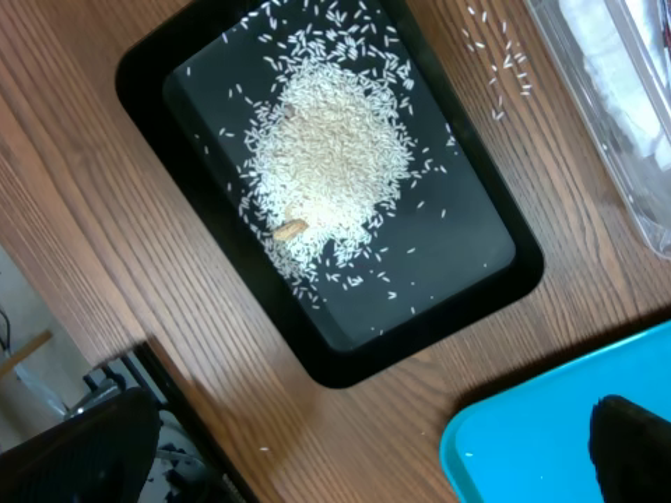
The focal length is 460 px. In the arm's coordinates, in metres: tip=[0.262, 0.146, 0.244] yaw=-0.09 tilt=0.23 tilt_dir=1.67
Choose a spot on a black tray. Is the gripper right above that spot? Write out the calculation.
Black tray: pixel (473, 267)
Spot straight below the gripper: (390, 221)
Error right in the image ≈ 0.063 m
Error up in the image ≈ -0.034 m
Image right, in the arm's axes = (cos(yaw), sin(yaw)) = (cos(-0.09), sin(-0.09)) = (0.996, -0.090)
Image up, in the arm's axes = (-sin(yaw), cos(yaw)) = (0.090, 0.996)
Move = error right * image right + error up * image up = 0.063 * (0.996, -0.090) + (-0.034) * (0.090, 0.996) = (0.060, -0.040) m
Target = tip + move = (0.262, 0.146) + (0.060, -0.040) = (0.322, 0.106) m
Distance to move = sqrt(0.060^2 + (-0.040)^2) = 0.072 m
Lined up (within 0.02 m)? 0.072 >= 0.02, so no
